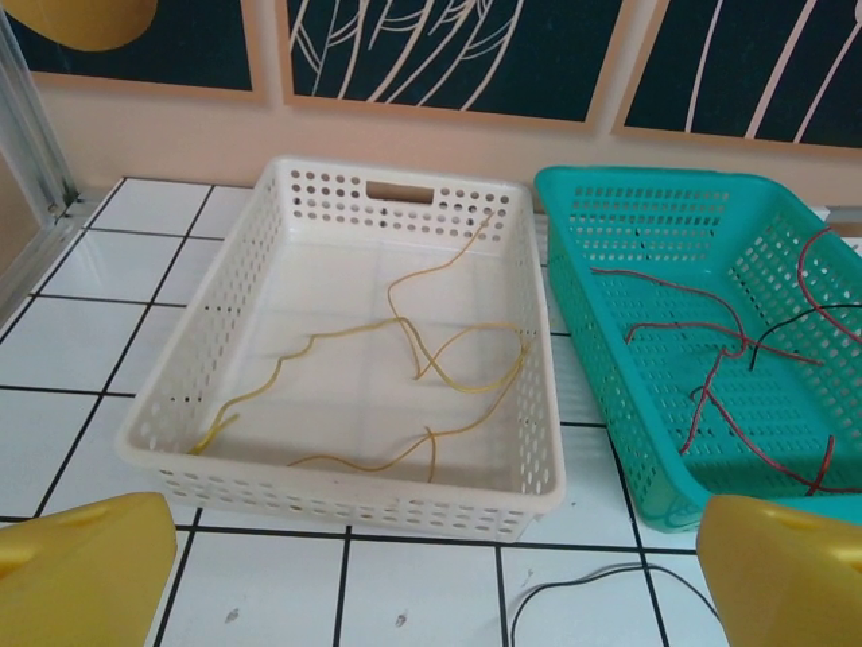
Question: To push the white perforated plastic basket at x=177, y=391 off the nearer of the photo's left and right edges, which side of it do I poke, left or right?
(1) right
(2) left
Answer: 1

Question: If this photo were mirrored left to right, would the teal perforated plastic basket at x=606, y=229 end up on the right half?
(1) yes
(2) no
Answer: 2

